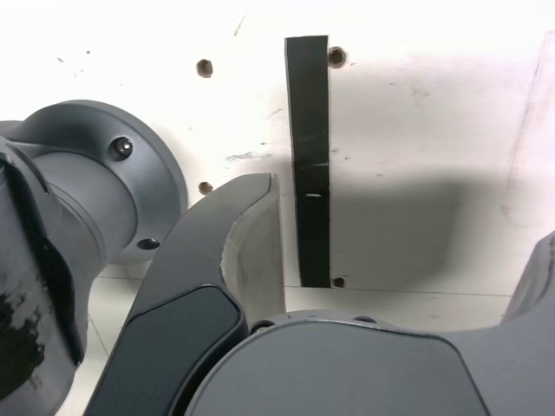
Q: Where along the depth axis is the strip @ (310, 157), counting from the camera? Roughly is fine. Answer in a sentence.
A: The picture puts the strip @ (310, 157) at a depth of 18 cm.
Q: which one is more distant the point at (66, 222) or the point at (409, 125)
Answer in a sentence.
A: Measured from the camera, the farther of the point at (66, 222) and the point at (409, 125) is the point at (409, 125).
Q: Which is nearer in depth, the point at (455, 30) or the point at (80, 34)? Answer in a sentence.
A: Between the point at (455, 30) and the point at (80, 34), the lens is nearest to the point at (455, 30).
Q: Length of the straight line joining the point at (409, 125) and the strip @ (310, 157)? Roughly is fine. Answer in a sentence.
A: Between the point at (409, 125) and the strip @ (310, 157), the distance is 5 cm.
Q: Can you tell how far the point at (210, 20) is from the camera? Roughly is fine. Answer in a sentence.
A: Looking through the camera, the point at (210, 20) is about 16 cm away.
